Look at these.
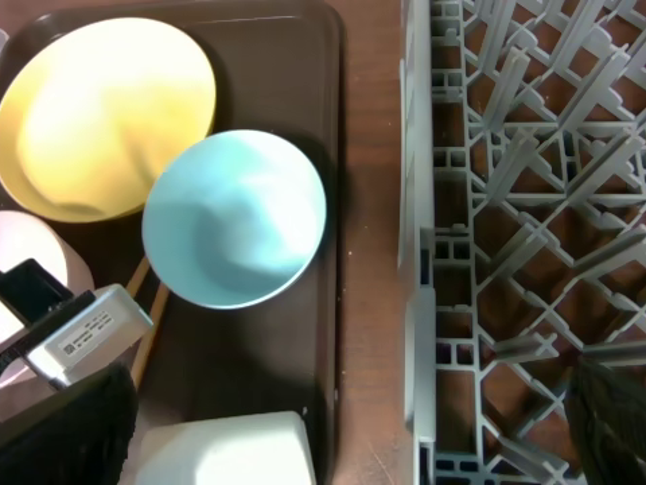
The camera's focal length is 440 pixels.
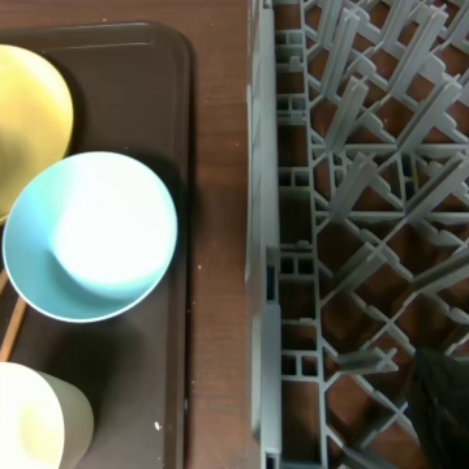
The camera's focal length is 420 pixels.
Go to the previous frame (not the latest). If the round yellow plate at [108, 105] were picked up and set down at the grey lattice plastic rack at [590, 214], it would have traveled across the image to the right.
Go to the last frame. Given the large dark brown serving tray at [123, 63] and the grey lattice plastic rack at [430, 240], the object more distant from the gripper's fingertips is the large dark brown serving tray.
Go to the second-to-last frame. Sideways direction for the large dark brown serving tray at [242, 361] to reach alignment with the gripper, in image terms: right.
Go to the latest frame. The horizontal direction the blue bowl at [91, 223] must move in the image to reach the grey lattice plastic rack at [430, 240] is right.
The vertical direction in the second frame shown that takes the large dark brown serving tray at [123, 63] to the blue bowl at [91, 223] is down.
